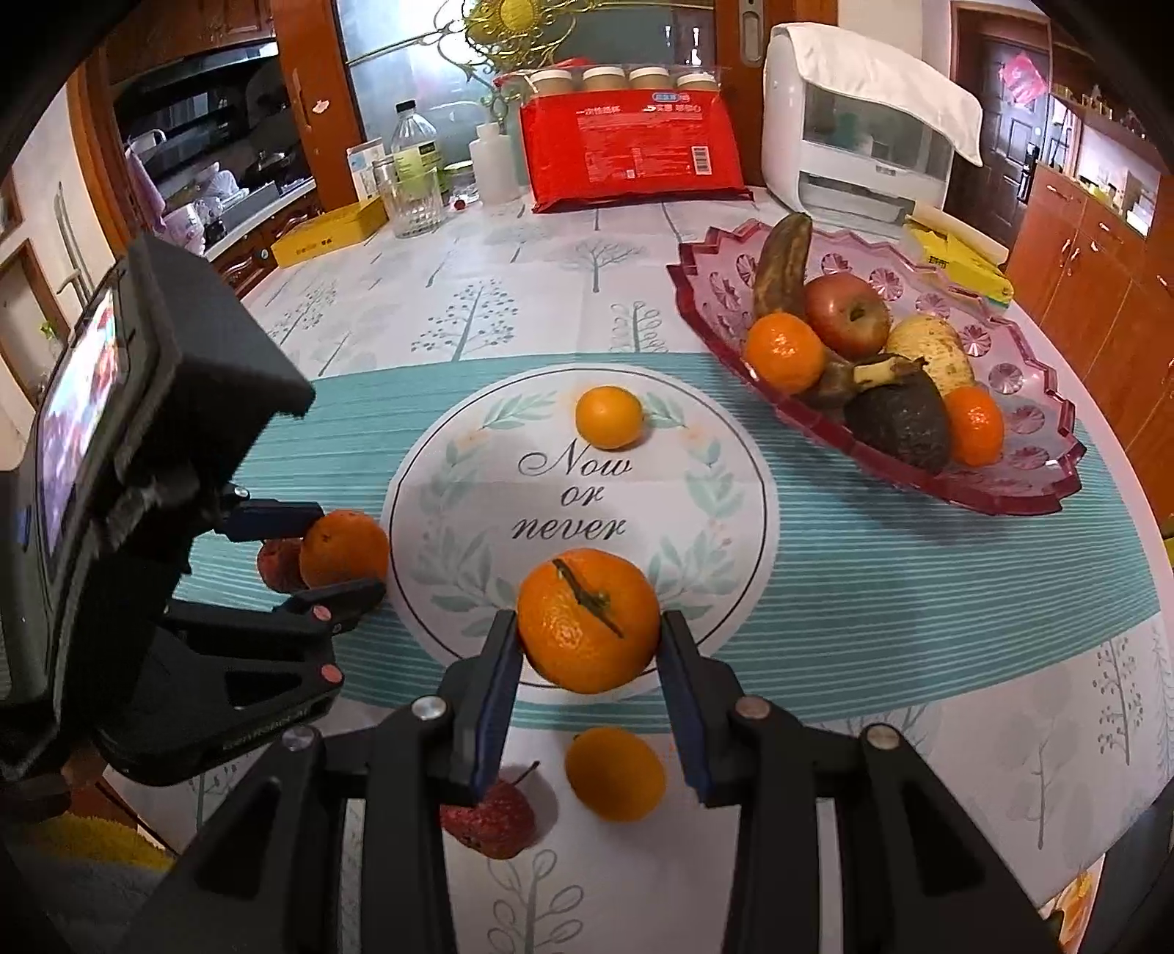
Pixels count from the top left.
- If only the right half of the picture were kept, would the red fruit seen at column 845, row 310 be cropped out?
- no
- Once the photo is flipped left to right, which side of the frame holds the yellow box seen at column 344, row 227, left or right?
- right
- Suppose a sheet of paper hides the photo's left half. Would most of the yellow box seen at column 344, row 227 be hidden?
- yes
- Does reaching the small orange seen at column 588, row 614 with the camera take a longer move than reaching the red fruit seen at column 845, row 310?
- no
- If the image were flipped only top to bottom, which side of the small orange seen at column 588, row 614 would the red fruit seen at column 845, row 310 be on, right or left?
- right
